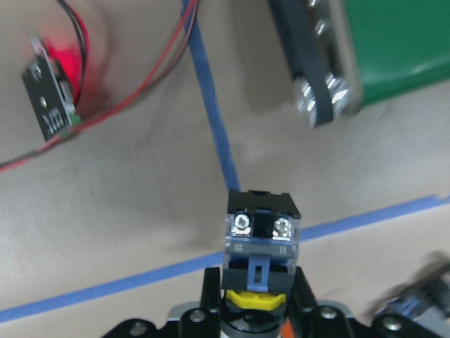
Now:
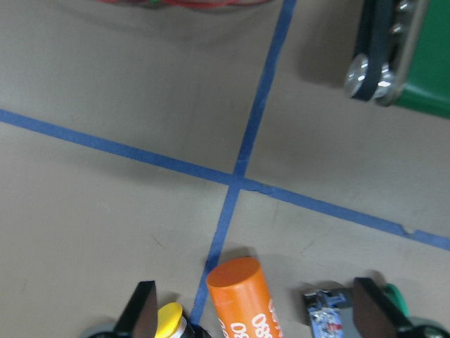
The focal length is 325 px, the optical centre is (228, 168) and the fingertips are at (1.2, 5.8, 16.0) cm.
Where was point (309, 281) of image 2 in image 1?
[375, 297]
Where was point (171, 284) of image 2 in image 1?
out of view
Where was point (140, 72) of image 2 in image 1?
[100, 206]
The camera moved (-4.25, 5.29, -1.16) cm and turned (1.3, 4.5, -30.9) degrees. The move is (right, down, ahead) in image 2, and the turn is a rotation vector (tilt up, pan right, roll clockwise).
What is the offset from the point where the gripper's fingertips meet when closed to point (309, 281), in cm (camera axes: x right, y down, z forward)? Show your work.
Match in image 1: (375, 297)
Lens distortion: small
With the camera's turn undone = (375, 297) rotated by (-1.3, -4.5, 30.9) degrees = (261, 352)
Shift in y = 352 - 281 = 71 px
Pixels from centre = 352 - 168 = 184 px
Depth = (focal length * move down - pixels from centre * move ahead) / shift = (325 * 5.29 - 184 * (-1.16)) / 71 = (1719.25 - (-213.44)) / 71 = 1932.69 / 71 = 27.2 cm
Right of the camera = (x - centre x) * depth / focal length = (309 - 228) * 27.2 / 325 = 6.8 cm
Down from the camera = (y - centre y) * depth / focal length = (281 - 168) * 27.2 / 325 = 9.5 cm
Offset = (right, down, depth) - fingertips = (6.8, 9.5, 27.2) - (1.2, 5.8, 16.0) = (5.6, 3.7, 11.2) cm
Between the fingers? no
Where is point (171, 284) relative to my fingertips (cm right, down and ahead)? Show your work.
Match in image 1: out of view, so can't triangulate
Depth ≈ 27.4 cm
Right of the camera = (x - centre x) * depth / focal length = (171 - 228) * 27.4 / 325 = -4.8 cm
Down from the camera = (y - centre y) * depth / focal length = (284 - 168) * 27.4 / 325 = 9.8 cm
Offset = (right, down, depth) - fingertips = (-4.8, 9.8, 27.4) - (1.2, 5.8, 16.0) = (-6.0, 4.0, 11.4) cm
Between the fingers? no
